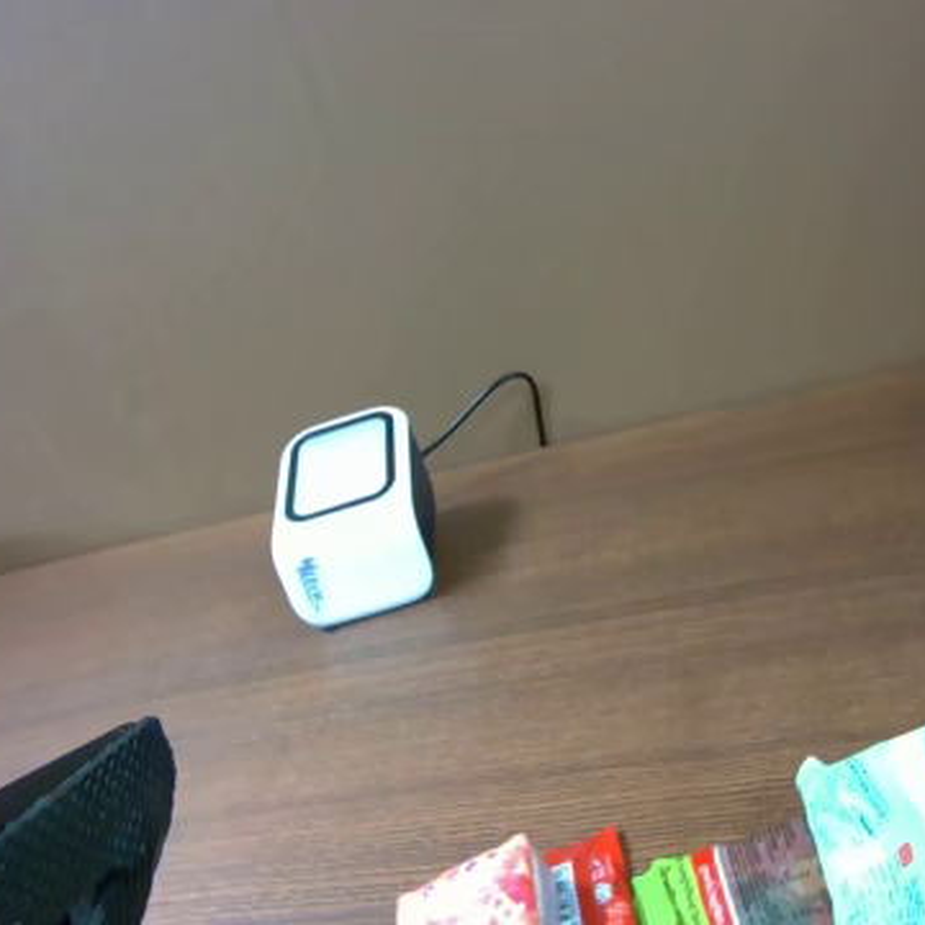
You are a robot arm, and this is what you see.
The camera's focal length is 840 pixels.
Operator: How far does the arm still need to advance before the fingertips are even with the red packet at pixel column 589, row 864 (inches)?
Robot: about 5.6 inches
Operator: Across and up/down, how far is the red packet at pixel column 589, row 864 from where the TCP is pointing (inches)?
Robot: right by 0.2 inches, then down by 7.4 inches
